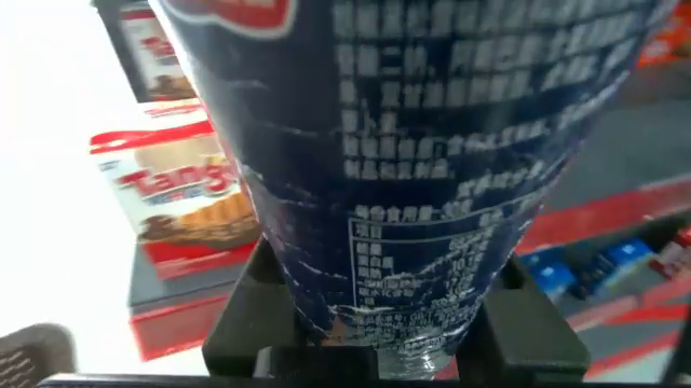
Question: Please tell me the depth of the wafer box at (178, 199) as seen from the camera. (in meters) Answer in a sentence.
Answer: Along the camera's viewing axis, the wafer box at (178, 199) is 0.233 m out.

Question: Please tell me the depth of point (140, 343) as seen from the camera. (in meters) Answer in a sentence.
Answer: Along the camera's viewing axis, point (140, 343) is 0.266 m out.

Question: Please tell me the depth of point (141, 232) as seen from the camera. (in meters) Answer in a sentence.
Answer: Along the camera's viewing axis, point (141, 232) is 0.240 m out.

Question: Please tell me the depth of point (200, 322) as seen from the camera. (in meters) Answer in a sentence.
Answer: Along the camera's viewing axis, point (200, 322) is 0.277 m out.

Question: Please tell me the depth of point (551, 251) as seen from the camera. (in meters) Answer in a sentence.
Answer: Along the camera's viewing axis, point (551, 251) is 0.386 m out.

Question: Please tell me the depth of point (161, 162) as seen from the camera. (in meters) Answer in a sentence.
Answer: Along the camera's viewing axis, point (161, 162) is 0.211 m out.

